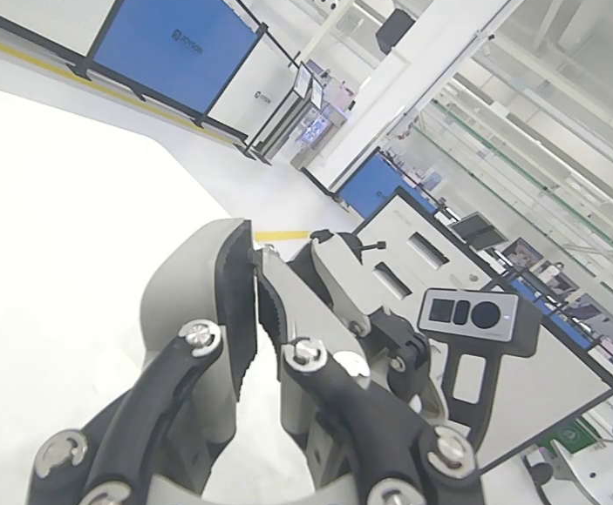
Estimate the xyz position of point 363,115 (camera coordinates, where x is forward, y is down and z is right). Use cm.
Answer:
(330.7, -111.1, 45.1)

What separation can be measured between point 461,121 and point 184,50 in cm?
371.9

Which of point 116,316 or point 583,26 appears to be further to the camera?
point 583,26

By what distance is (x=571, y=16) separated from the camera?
3887 millimetres

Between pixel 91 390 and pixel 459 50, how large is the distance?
318.5cm

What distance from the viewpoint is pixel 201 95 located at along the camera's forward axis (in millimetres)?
3068

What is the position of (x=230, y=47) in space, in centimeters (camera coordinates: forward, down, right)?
(291.1, -153.6, -56.5)

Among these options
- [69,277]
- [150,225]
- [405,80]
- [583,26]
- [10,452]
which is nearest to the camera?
[10,452]

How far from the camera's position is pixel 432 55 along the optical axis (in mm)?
2922

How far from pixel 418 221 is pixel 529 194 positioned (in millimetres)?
4911

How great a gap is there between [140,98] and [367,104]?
5.755 feet

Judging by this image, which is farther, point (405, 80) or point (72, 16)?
point (405, 80)

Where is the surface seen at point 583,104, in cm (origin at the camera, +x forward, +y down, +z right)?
(447.4, -153.3, 283.3)

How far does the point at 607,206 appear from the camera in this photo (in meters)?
4.999

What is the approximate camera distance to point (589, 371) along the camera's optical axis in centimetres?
88.0

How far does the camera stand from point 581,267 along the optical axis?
5.148 meters

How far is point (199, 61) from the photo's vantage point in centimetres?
279.4

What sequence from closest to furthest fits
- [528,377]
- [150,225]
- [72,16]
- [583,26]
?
[150,225], [528,377], [72,16], [583,26]

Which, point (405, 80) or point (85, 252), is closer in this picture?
point (85, 252)

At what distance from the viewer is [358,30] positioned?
477.9 centimetres

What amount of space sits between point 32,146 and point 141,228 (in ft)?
0.467

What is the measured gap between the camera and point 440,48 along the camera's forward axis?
288.3 centimetres

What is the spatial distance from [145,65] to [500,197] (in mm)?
4386
